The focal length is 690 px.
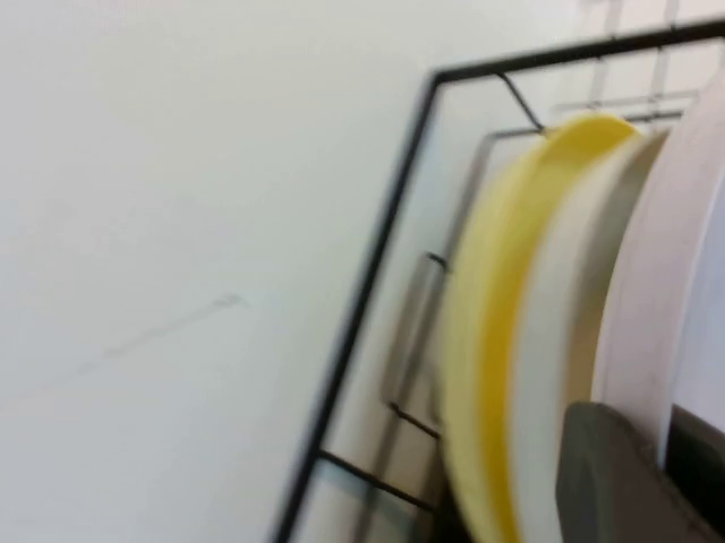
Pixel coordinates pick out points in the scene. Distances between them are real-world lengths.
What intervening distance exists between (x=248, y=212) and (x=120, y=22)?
8.4cm

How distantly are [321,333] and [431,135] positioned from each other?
0.134 m

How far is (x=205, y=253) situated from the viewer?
0.267 m

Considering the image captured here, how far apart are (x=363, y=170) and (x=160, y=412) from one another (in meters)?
0.152

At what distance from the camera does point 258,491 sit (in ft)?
0.950

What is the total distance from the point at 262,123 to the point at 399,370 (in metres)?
0.152

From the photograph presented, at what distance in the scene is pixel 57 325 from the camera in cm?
22.4

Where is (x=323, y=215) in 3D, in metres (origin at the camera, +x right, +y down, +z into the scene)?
(-0.019, -0.029, 0.317)

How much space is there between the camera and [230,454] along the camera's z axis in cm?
27.7

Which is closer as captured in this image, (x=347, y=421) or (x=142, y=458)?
(x=142, y=458)

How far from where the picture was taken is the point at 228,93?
0.274 metres

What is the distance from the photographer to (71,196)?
226 millimetres

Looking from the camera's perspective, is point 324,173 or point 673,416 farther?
point 324,173

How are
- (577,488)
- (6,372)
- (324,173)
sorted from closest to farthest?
1. (577,488)
2. (6,372)
3. (324,173)

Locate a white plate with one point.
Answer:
(561, 341)

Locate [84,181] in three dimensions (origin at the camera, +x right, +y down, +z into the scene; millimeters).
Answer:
(-93, -32, 229)

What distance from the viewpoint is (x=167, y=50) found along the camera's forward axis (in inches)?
9.92

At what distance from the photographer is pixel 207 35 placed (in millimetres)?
265
